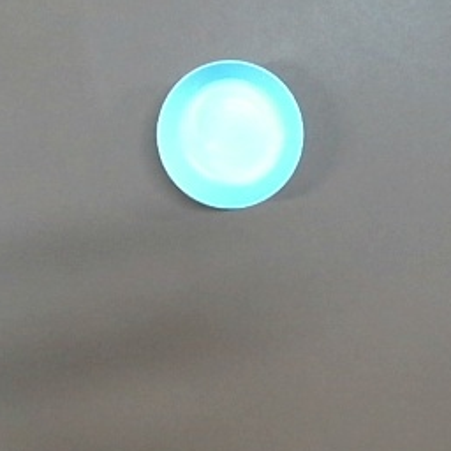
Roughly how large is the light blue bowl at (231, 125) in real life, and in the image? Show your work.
Real size ≈ 12.2 cm
Edge pixels: (229, 60), (229, 208)
Size in the image = 208 - 60 = 148 px
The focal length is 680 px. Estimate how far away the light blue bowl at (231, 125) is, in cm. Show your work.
Distance = focal length · real size / size in the image = 680 · 12.2 / 148 = 56.1 cm
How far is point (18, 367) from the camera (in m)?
0.648
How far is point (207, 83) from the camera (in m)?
0.567
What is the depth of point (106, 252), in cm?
62.3
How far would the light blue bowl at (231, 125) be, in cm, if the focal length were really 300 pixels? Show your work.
Distance = focal length · real size / size in the image = 300 · 12.2 / 148 = 24.7 cm
